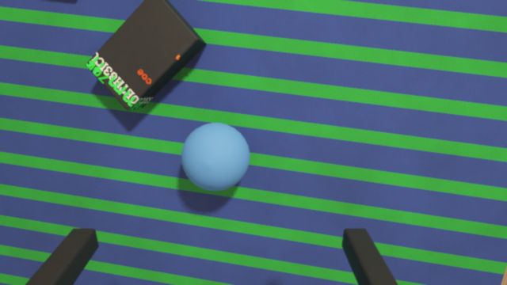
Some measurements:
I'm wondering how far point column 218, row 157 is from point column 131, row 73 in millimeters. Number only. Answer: 77
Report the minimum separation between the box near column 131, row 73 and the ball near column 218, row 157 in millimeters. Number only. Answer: 38
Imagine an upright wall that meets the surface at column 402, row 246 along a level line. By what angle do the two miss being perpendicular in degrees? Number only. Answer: 0
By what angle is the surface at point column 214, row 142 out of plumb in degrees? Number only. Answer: 53
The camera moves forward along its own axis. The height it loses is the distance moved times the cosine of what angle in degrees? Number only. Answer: 12
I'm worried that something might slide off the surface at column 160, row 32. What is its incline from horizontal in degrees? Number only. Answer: 0
